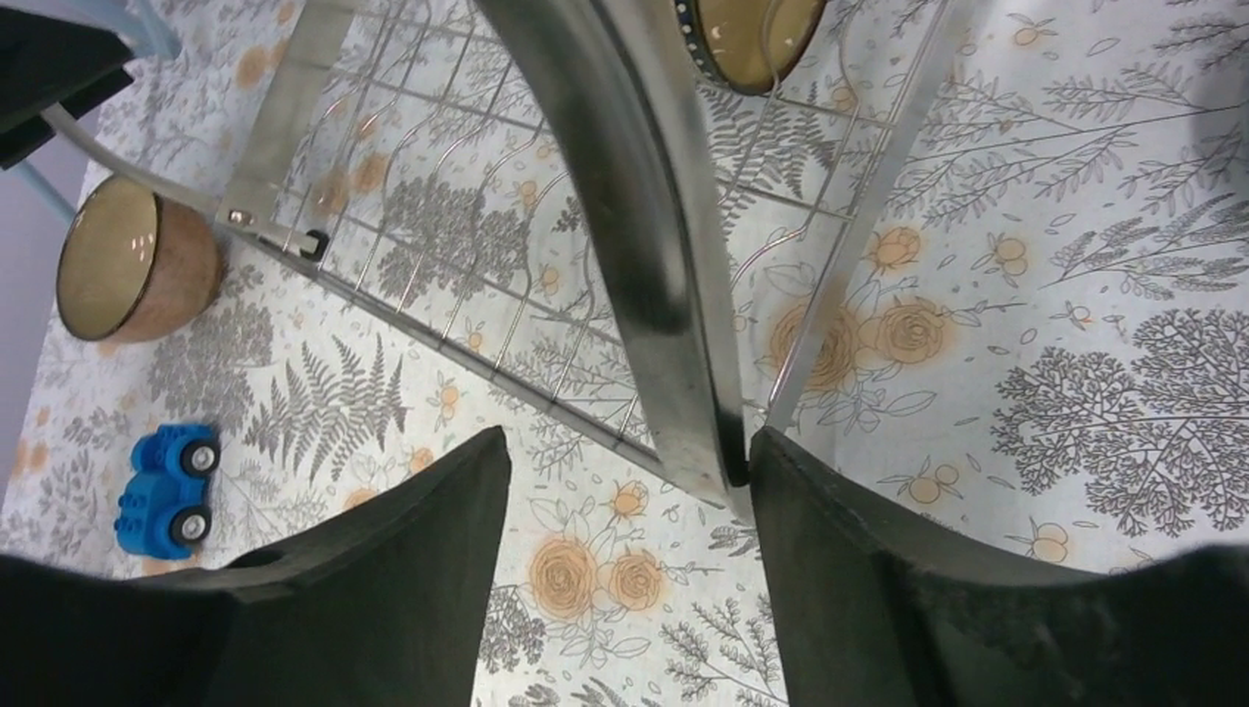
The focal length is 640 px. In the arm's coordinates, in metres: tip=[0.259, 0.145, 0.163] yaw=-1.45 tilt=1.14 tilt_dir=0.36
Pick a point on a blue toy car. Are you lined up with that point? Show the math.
Blue toy car: at (162, 526)
Where the gripper would land if lowered vertically: (788, 465)
Gap right in the image ≈ -0.417 m
Gap up in the image ≈ -0.035 m
Image right, in the arm's axes = (cos(yaw), sin(yaw)) = (cos(-1.45), sin(-1.45)) = (0.121, -0.993)
Image up, in the arm's axes = (-sin(yaw), cos(yaw)) = (0.993, 0.121)
Move = gap right × image right + gap up × image up = -0.417 × (0.121, -0.993) + (-0.035) × (0.993, 0.121) = (-0.085, 0.410) m
Target = tip + move = (0.259, 0.145) + (-0.085, 0.410) = (0.174, 0.555) m
Distance to move = √((-0.085)² + 0.410²) = 0.419 m
Lined up (within 0.02 m)? 0.419 ≥ 0.02, so no
